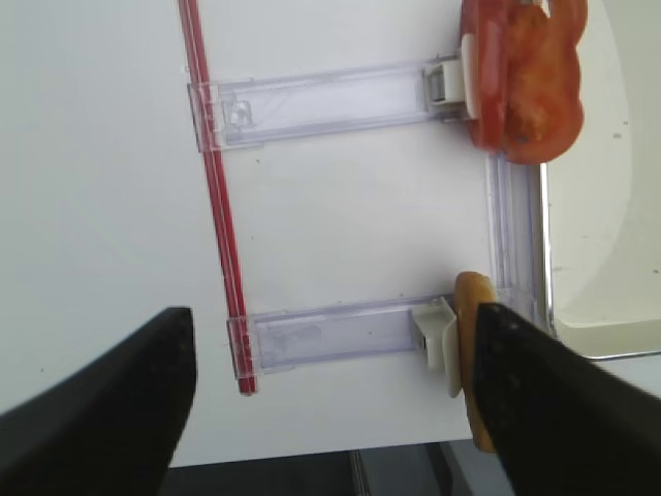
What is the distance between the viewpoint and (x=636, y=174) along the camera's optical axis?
298mm

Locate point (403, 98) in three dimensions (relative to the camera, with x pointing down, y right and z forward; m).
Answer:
(-0.072, 0.041, 0.292)

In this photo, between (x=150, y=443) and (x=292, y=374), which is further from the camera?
(x=292, y=374)

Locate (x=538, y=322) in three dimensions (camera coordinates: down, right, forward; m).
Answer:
(0.060, 0.124, 0.307)

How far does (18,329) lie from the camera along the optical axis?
1.050ft

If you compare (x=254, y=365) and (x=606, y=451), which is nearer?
(x=606, y=451)

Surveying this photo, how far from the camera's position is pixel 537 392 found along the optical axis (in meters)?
0.089

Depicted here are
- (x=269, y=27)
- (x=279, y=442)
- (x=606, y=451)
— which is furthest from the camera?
(x=279, y=442)

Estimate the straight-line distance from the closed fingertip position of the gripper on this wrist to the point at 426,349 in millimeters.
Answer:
170

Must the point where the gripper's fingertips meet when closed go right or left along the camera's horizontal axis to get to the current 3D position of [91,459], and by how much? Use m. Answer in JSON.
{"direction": "left", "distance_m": 0.035}

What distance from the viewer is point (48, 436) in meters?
0.066

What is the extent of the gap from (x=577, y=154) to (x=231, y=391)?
257mm

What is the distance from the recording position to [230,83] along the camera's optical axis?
0.952 feet

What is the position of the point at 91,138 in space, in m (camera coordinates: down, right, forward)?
(-0.050, -0.140, 0.297)

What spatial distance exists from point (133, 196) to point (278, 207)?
8.6cm

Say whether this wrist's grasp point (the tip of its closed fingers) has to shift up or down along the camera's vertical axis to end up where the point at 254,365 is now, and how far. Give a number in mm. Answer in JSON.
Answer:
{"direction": "down", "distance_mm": 62}

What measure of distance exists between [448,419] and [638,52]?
246 millimetres

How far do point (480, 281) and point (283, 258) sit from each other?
0.120m

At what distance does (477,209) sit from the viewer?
0.998 feet

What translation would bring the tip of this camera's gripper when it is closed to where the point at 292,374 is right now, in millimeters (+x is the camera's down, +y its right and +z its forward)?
(68, -26, 204)

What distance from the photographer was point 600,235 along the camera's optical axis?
0.306 meters

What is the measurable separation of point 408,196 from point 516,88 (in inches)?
3.33

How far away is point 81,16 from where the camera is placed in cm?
28.4

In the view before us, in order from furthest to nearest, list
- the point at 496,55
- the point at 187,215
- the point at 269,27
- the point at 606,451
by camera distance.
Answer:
the point at 187,215 > the point at 269,27 > the point at 496,55 > the point at 606,451

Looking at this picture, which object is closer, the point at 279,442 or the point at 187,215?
the point at 187,215

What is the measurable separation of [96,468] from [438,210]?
0.255 m

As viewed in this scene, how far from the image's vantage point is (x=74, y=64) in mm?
289
